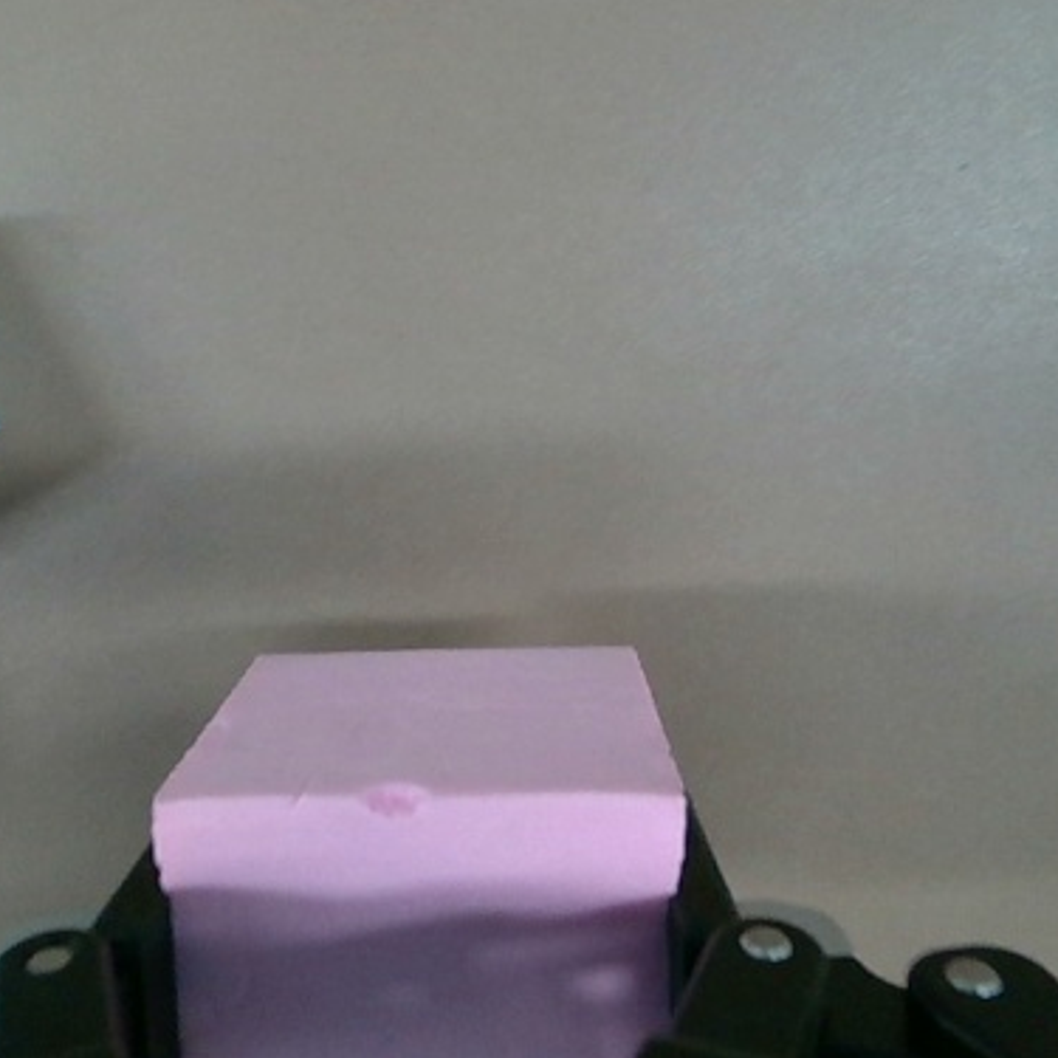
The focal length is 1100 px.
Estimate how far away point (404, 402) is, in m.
0.252
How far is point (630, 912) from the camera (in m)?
0.123
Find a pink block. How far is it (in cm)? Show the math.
Position in the image: (424, 847)
Edge pixels: (162, 878), (675, 878)
Size in the image = 675 - 162 = 513 px
Actual size ≈ 6.0 cm
Depth = focal length · actual size / size in the image = 1100 · 6.0 / 513 = 12.9 cm
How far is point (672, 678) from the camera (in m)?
0.250
